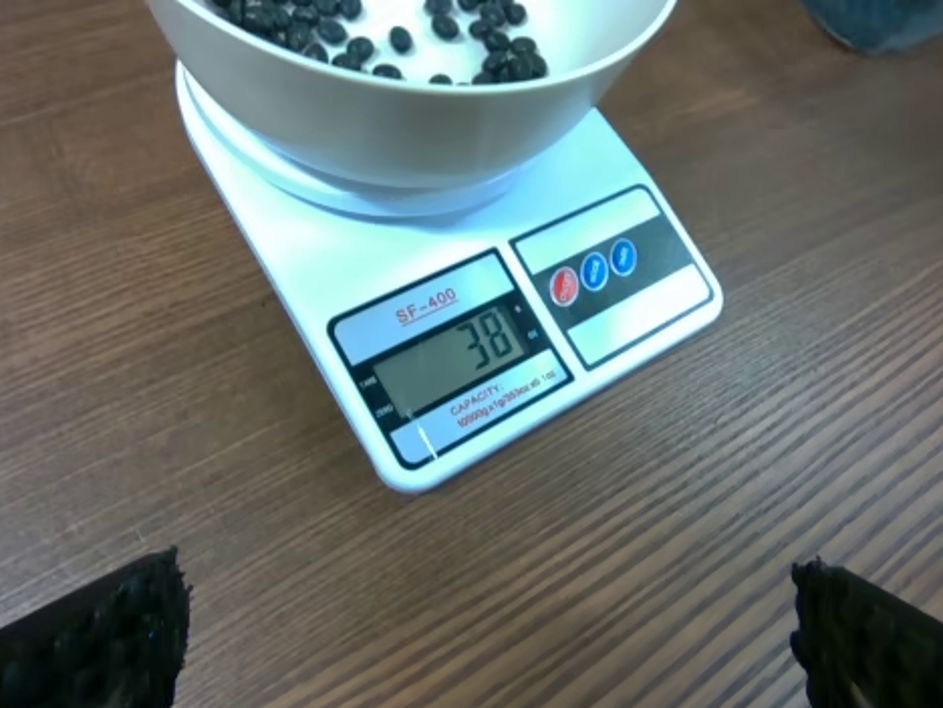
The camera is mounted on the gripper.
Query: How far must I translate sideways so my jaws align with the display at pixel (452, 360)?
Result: Left: 17 millimetres.
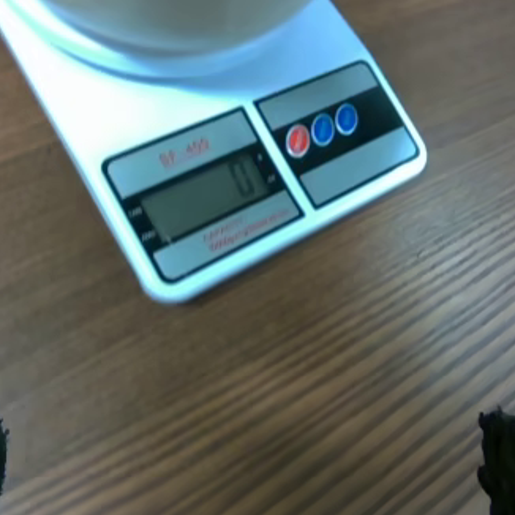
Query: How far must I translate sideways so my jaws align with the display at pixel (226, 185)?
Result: Left: 11 millimetres.
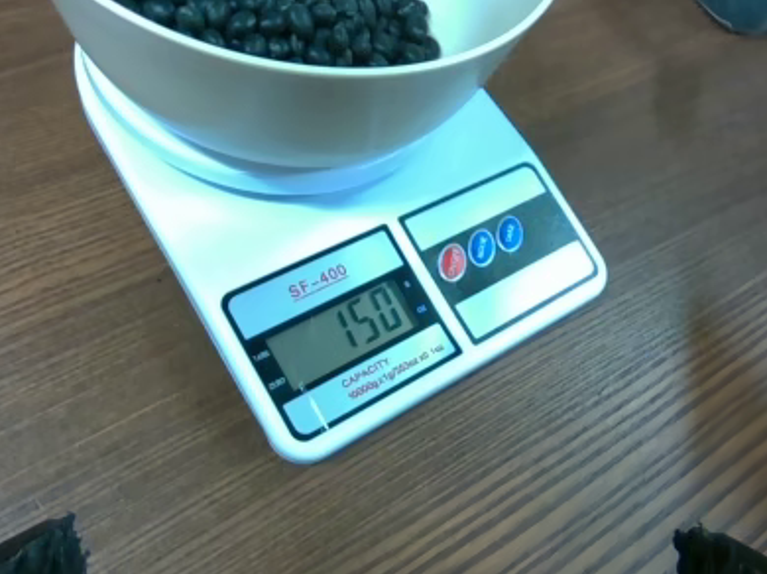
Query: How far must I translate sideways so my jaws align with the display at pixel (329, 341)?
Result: Left: 22 millimetres.
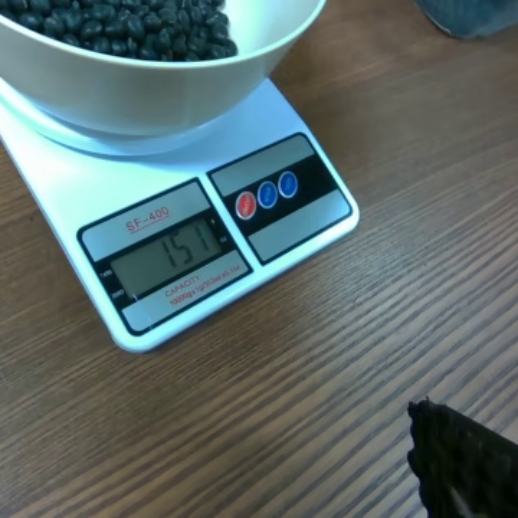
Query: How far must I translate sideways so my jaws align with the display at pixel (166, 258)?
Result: Left: 17 millimetres.
